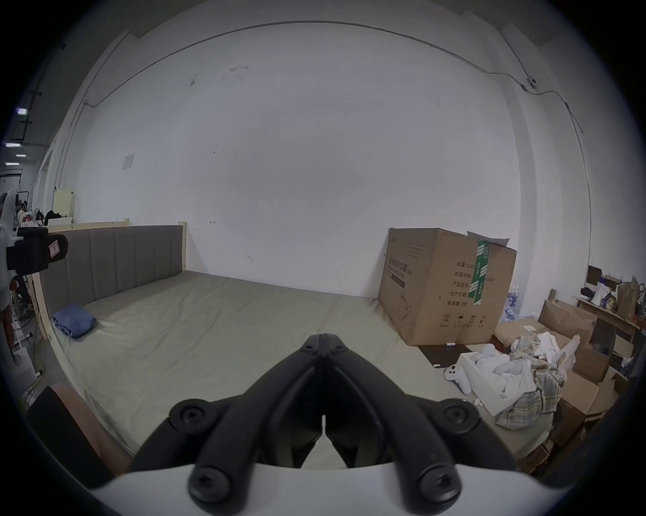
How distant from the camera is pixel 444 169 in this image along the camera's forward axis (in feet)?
3.806

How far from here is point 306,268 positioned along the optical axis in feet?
4.260

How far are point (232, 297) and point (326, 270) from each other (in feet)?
2.063

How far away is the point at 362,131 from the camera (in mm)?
1150

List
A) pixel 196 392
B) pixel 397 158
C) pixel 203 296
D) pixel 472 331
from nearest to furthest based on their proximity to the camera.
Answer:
pixel 196 392
pixel 472 331
pixel 203 296
pixel 397 158

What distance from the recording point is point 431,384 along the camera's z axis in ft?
1.516

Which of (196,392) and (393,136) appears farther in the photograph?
(393,136)

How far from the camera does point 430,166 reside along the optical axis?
1.165m

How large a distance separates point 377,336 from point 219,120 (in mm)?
1867

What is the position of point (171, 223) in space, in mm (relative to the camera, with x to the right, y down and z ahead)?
(-1265, -294, 1259)

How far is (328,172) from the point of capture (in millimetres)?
1204

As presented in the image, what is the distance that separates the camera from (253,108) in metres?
1.131

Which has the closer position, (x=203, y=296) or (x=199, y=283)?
(x=203, y=296)

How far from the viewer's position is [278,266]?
1.300 m

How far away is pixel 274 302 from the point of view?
1.001 metres

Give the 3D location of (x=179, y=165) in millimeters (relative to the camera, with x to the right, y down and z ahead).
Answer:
(-1205, -783, 1189)

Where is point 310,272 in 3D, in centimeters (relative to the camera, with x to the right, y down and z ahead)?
(-8.6, 9.8, 130.1)

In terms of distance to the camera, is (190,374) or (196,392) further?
(190,374)

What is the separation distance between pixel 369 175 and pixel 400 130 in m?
0.471

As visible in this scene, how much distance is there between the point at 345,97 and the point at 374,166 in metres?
0.623

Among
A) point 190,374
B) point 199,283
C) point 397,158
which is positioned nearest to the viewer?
point 190,374

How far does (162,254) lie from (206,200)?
519mm

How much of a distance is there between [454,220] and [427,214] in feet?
0.843
